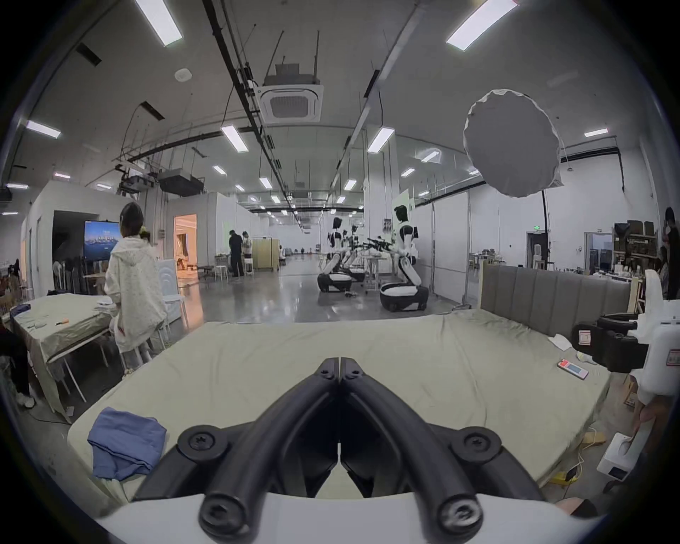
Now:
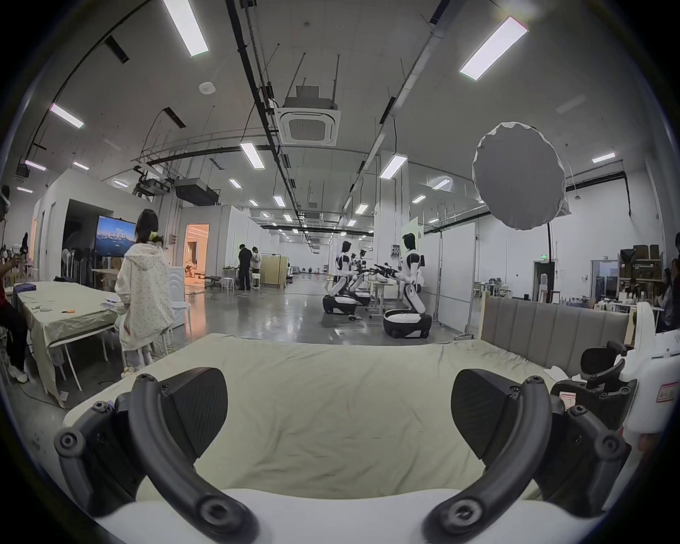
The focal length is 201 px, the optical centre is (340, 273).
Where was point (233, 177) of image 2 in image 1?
[217, 164]
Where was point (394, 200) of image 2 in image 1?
[382, 174]
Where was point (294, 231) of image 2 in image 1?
[283, 212]
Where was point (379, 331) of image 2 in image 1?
[376, 306]
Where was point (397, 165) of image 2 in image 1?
[384, 139]
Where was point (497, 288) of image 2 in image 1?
[491, 259]
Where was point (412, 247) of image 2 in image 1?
[405, 218]
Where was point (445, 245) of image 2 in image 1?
[438, 217]
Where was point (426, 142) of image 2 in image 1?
[413, 114]
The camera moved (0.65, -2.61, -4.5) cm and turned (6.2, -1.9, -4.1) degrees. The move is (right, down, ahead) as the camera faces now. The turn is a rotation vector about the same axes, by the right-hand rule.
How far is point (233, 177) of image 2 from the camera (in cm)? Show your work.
Same point in image 1: (217, 164)
Lens distortion: too large to triangulate
Depth ~ 773.9 cm
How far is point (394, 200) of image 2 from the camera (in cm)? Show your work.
Same point in image 1: (382, 174)
Lens distortion: too large to triangulate
Depth ~ 655.6 cm
